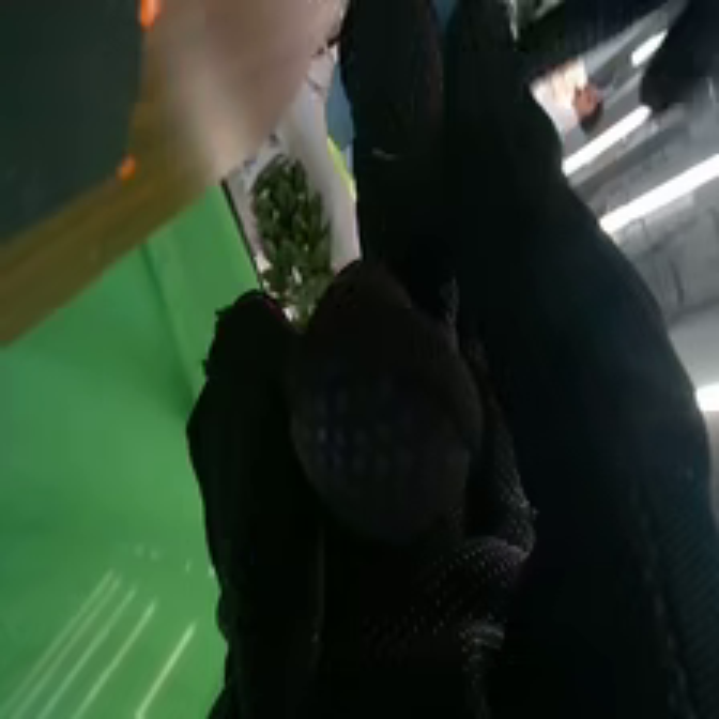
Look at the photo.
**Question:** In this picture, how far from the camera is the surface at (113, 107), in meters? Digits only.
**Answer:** 0.231

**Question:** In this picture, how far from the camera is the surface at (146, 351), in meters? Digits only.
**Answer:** 1.112

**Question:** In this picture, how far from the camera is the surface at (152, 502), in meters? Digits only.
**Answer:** 1.073

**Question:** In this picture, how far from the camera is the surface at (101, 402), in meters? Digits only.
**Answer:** 1.016

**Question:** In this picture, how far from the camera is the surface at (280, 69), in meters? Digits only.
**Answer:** 0.392

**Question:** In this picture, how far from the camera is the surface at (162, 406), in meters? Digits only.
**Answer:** 1.121

